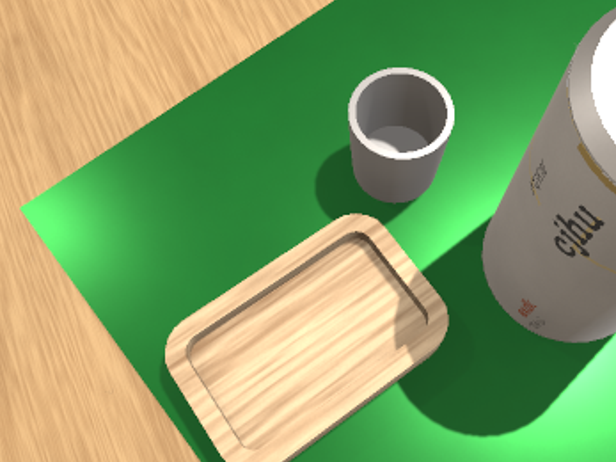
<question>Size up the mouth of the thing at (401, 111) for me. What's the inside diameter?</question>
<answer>3.4 centimetres</answer>
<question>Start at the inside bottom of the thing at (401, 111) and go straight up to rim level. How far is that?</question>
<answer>3.6 centimetres</answer>
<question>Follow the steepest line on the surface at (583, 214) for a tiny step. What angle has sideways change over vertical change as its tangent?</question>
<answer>0°</answer>
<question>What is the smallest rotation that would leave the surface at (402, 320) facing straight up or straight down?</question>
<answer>0°</answer>
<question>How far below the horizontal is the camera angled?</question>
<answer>68°</answer>
